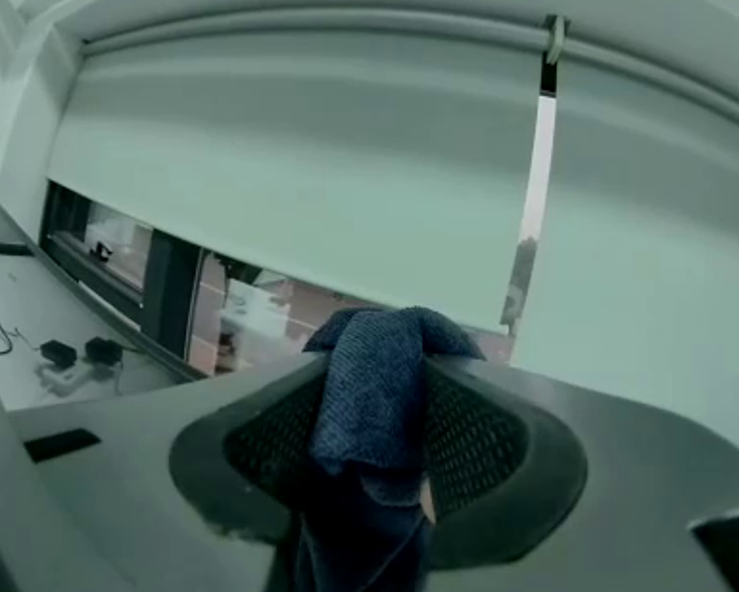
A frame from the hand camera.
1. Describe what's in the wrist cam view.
A dark gripper is holding a bunched-up blue cloth over a pale surface, with pale green-looking blinds partly covering the windows behind and some small black items with cables off to the left.
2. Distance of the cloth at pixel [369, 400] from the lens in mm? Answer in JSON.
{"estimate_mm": 100}
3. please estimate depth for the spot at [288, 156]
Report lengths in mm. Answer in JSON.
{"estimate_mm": 545}
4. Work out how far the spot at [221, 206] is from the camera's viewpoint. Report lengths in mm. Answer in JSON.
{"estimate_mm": 597}
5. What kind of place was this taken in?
It's indoors, next to windows with the blinds mostly pulled down.
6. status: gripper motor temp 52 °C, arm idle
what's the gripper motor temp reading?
The gripper motor temp is 52 °C.
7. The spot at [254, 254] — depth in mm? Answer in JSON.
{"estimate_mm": 591}
